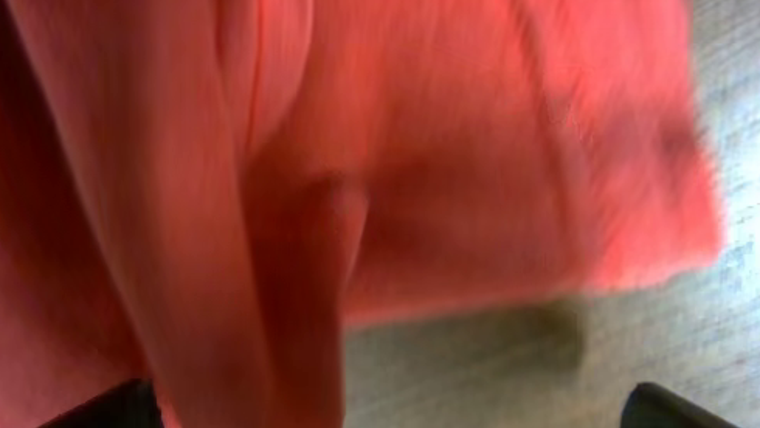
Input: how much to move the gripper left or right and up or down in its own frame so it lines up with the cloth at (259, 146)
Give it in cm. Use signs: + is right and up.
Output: -2.5, 4.4
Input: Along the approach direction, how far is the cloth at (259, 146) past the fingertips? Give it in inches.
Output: 0.8
